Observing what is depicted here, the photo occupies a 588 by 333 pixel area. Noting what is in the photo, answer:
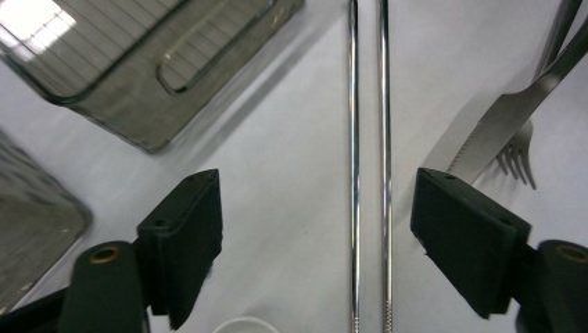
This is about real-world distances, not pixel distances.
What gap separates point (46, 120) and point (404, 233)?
229 mm

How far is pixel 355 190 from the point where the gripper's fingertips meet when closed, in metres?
0.07

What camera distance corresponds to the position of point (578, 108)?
0.19 meters

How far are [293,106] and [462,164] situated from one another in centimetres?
10.4

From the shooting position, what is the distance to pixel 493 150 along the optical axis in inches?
6.65

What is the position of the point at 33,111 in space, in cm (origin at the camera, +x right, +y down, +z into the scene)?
(-16.3, -3.5, 18.7)

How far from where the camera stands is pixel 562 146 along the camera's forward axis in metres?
0.19

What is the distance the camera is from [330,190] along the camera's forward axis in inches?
7.08

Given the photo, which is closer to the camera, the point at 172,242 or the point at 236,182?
the point at 172,242

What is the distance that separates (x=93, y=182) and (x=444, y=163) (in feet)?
0.70

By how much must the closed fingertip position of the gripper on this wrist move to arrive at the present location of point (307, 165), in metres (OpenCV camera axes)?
(-0.002, -0.008, 0.069)

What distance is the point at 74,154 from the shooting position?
181 mm

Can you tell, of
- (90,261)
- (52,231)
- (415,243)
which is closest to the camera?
(90,261)

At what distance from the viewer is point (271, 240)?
17.2 cm

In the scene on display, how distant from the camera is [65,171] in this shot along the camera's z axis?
0.587ft

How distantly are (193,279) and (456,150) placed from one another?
0.17 metres

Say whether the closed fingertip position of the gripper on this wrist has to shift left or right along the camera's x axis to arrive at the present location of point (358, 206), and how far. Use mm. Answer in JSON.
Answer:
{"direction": "right", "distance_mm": 28}

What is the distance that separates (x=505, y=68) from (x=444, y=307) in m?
0.16

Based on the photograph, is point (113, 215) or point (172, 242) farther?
point (113, 215)

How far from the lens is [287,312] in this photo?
0.16 m

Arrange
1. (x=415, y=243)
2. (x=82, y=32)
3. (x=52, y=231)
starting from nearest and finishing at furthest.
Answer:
(x=52, y=231) → (x=415, y=243) → (x=82, y=32)

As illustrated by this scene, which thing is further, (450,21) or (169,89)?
(450,21)

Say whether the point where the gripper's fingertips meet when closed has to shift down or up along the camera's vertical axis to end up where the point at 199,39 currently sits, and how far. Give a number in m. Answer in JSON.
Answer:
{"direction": "up", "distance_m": 0.067}

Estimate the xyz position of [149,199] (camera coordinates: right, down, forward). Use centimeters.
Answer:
(-8.5, 1.9, 17.7)

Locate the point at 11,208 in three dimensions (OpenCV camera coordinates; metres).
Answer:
(-0.114, 0.017, 0.121)

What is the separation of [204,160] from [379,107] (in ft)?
0.38

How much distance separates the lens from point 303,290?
16.7 centimetres
